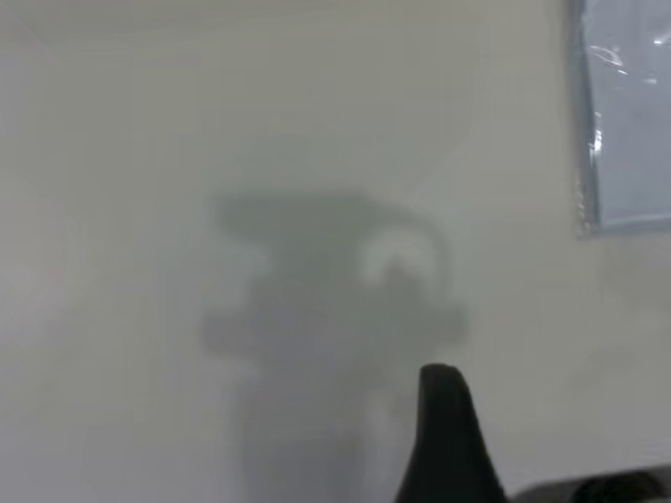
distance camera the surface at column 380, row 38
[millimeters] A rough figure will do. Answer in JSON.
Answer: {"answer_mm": 398}
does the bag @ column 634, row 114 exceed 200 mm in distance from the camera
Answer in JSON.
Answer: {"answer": true}
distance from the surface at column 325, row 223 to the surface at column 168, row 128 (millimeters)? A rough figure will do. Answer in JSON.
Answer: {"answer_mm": 113}
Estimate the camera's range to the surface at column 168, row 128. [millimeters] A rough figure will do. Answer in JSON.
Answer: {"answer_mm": 398}
